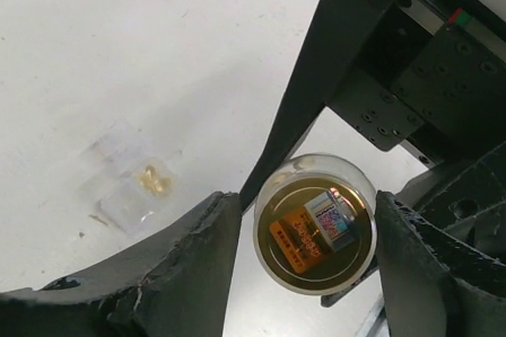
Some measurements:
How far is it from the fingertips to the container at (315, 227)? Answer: about 12 mm
